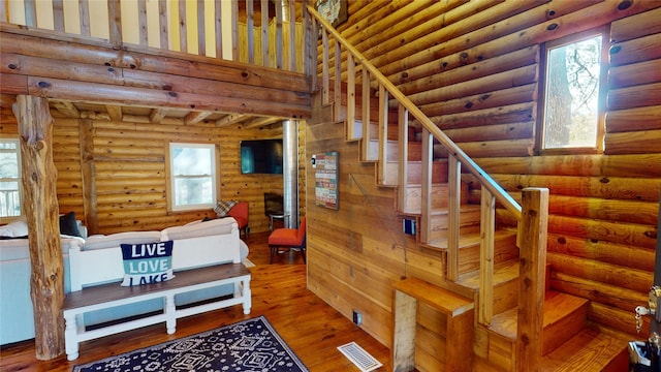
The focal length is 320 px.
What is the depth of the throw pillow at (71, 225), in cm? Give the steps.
Endpoints: (70, 211), (70, 236)
Real size ≈ 31.9 cm
Apparent size = 236 − 211 = 25 px
Depth = focal length × real size / apparent size = 320 × 31.9 / 25 = 408.3 cm
